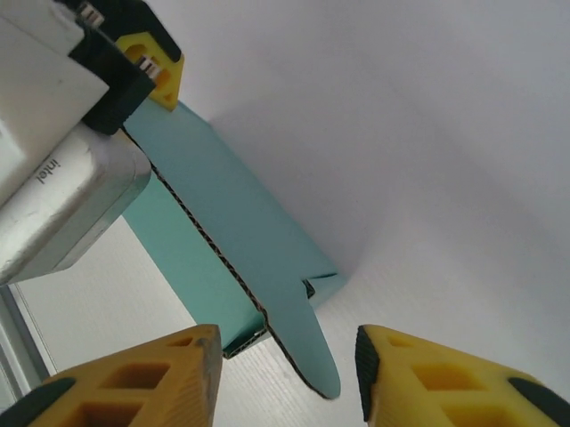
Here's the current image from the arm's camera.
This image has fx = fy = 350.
Q1. depth check: the spot at (207, 339) beyond the spot at (408, 72)? (Y/N)
A1. N

Q2. Any idea how far the spot at (335, 197) is from the spot at (546, 40) in inches? Just the number.
A2. 6.0

Q3. How far back from the lens is the spot at (335, 197) in inches? Just the number.
A3. 9.0

Q4. The spot at (212, 98) or the spot at (447, 121), which one's closer?
A4. spot at (447, 121)

